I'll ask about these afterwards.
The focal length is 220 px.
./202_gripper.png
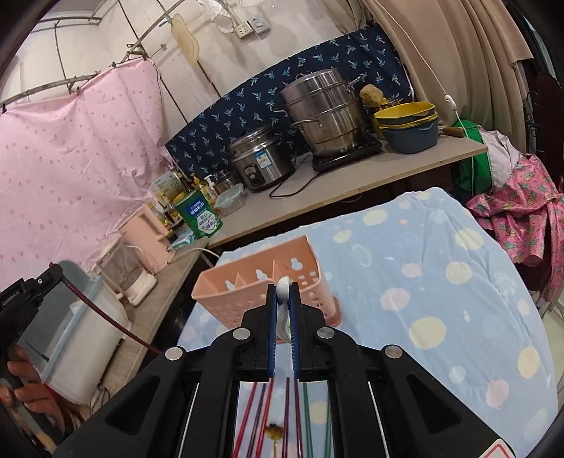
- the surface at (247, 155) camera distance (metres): 0.878
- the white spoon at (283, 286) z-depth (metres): 0.116
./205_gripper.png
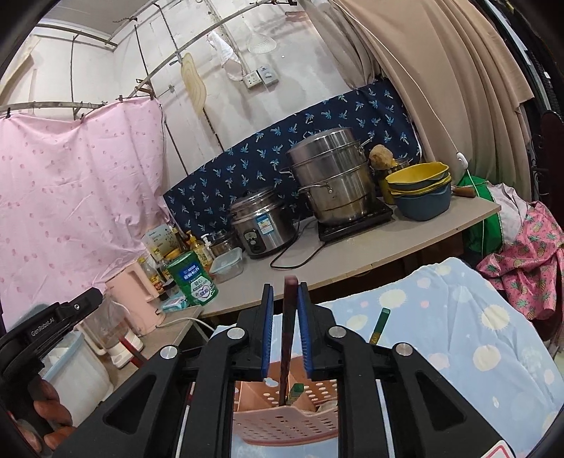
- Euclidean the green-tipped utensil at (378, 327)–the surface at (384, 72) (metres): 1.171
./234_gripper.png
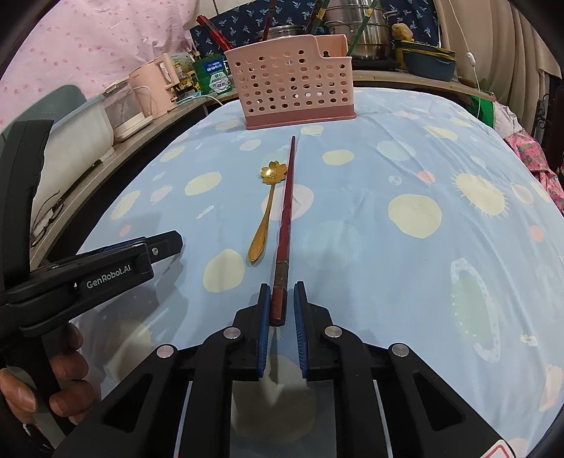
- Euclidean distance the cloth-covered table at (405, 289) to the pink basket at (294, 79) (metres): 0.307
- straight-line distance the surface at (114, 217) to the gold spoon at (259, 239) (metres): 0.253
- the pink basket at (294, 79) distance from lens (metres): 0.261
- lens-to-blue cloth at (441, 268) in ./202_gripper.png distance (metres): 0.291
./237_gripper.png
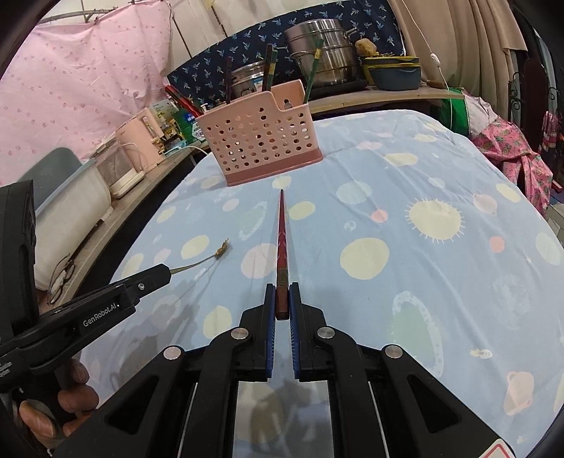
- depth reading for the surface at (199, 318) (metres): 0.196
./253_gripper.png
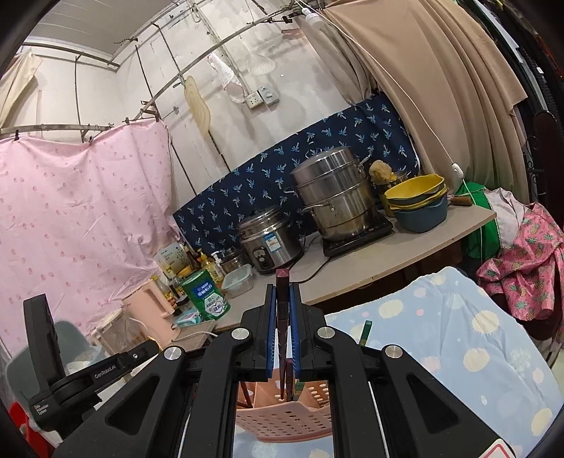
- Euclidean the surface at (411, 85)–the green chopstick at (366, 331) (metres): 1.070
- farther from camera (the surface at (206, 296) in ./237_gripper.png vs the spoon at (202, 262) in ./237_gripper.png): spoon at (202, 262) in ./237_gripper.png
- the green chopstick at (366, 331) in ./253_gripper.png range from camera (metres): 0.186
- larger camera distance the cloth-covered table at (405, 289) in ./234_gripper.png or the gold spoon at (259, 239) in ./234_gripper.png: gold spoon
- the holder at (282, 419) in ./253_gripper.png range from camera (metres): 0.213
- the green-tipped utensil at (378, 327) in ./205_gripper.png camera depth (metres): 0.147
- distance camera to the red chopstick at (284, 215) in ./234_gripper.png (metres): 0.167
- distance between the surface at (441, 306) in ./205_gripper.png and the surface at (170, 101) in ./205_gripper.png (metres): 1.611
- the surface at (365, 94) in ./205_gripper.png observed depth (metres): 0.836
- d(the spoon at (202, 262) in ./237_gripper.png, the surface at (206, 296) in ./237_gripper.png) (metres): 0.055
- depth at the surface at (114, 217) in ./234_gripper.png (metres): 0.250
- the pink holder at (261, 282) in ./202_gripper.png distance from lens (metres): 0.253
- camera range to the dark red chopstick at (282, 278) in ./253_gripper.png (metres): 0.123
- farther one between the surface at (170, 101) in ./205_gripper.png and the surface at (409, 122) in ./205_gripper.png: surface at (170, 101) in ./205_gripper.png
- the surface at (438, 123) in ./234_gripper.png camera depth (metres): 0.250
